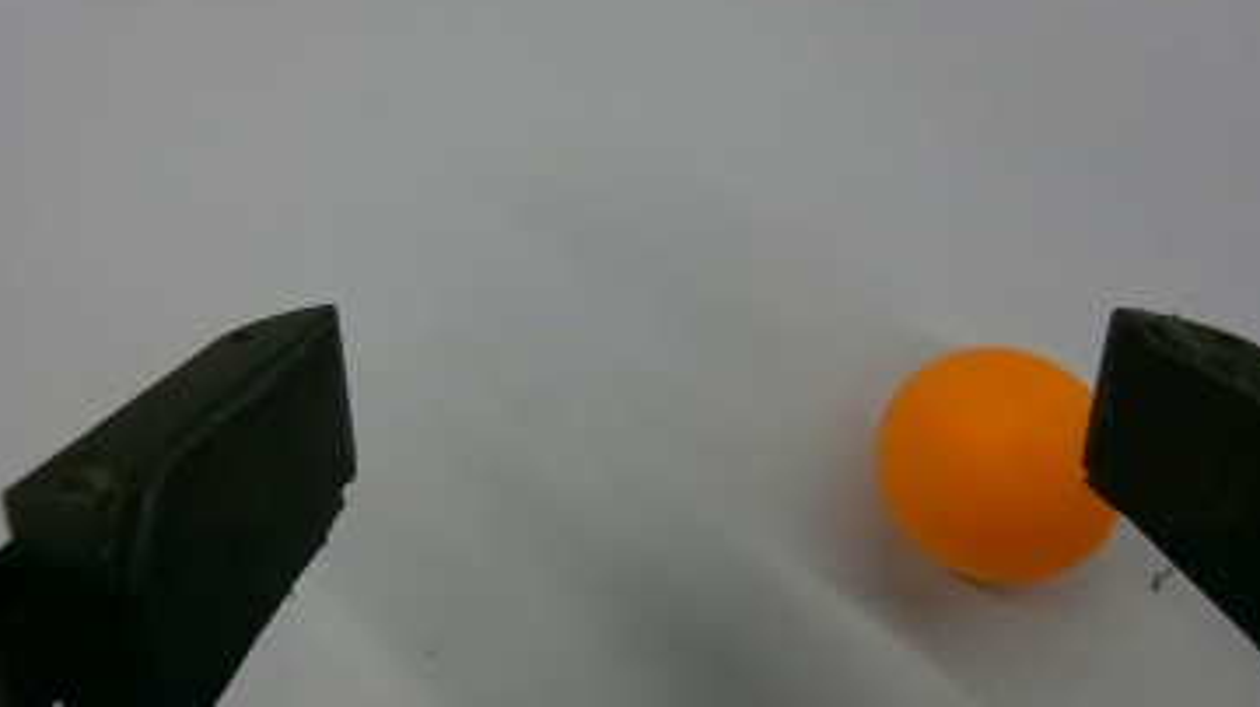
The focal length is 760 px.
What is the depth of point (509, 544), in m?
0.147
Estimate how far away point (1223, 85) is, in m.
0.208
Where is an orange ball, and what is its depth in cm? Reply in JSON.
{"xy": [992, 463], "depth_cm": 11.5}
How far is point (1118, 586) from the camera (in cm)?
14.1
